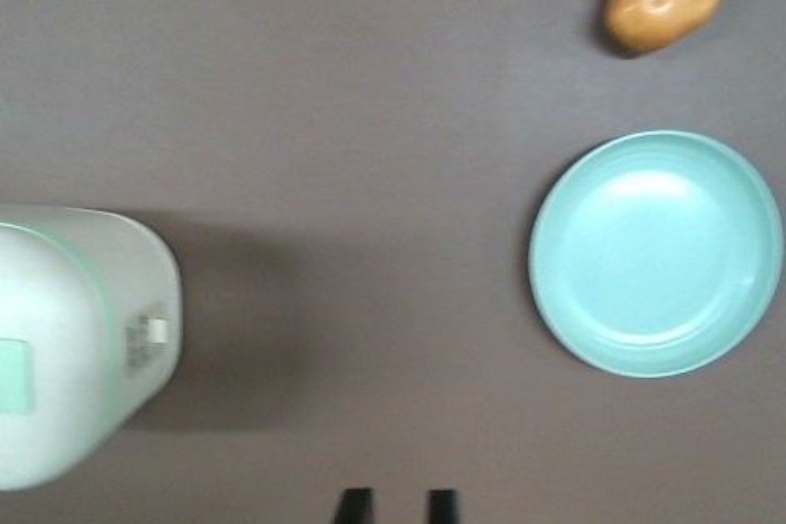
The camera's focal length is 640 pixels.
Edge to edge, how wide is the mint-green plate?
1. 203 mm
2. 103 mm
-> 1.
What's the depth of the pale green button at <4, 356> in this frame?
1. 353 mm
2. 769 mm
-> 1.
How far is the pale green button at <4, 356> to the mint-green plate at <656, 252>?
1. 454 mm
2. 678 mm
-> 1.
